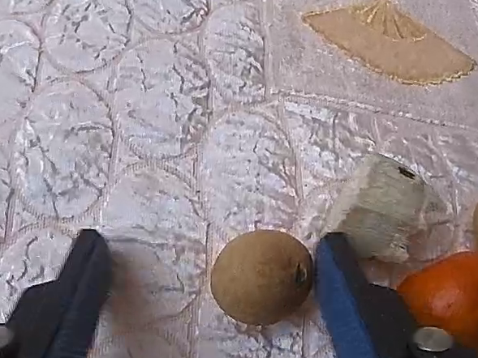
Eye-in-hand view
Would the brown round fruit at 263,267 make it through a 0.04 m-wide passage? Write 1 for yes and 0 for no.
1
